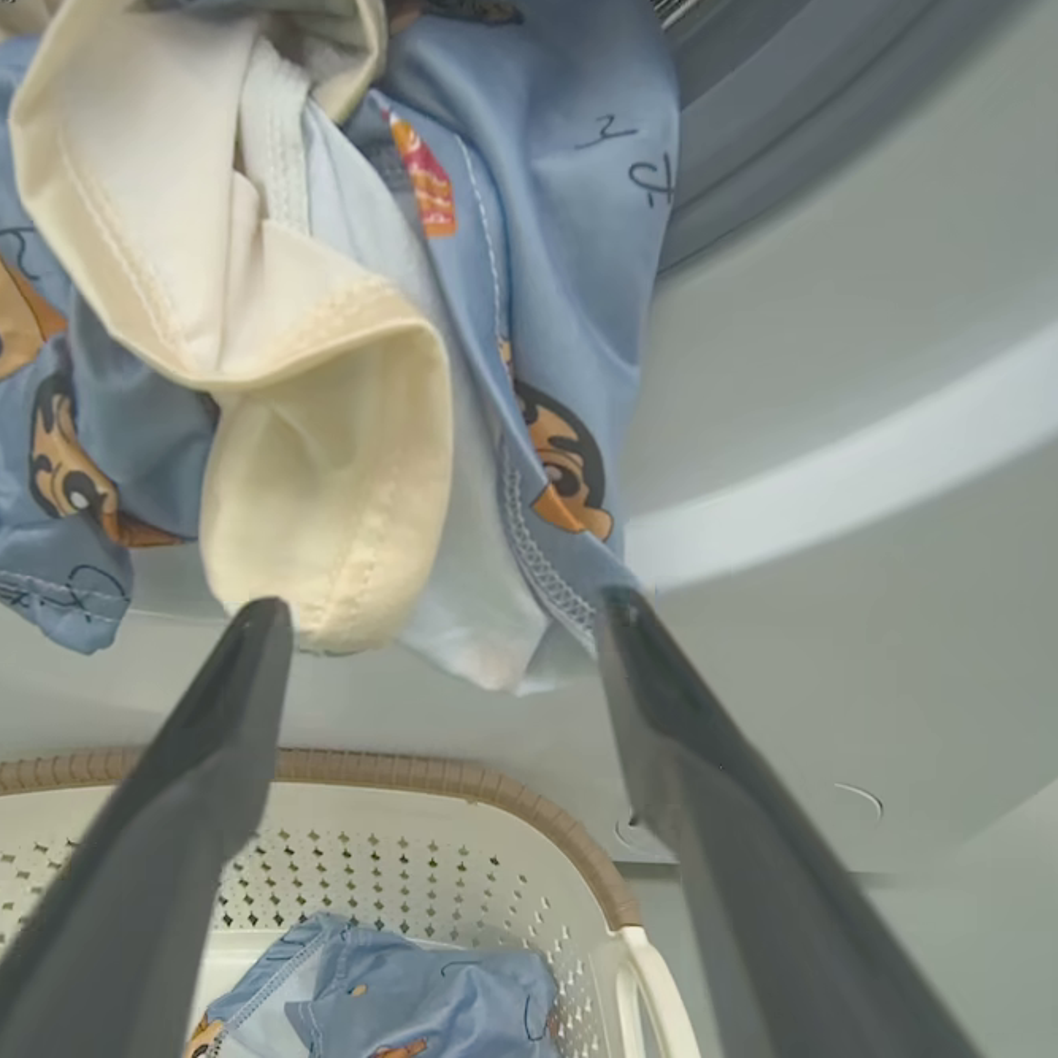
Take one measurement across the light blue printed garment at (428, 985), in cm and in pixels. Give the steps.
Actual size ≈ 13.8 cm
Edge pixels: (235, 985), (554, 985)
Apparent size = 554 - 235 = 319 px
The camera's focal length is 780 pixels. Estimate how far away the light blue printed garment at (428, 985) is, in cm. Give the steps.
Depth = focal length · actual size / apparent size = 780 · 13.8 / 319 = 33.7 cm
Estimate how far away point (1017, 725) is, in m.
0.27
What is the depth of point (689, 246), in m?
0.15
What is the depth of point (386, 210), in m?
0.14
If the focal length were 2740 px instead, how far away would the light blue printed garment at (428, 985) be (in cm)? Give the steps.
Depth = focal length · actual size / apparent size = 2740 · 13.8 / 319 = 118.5 cm
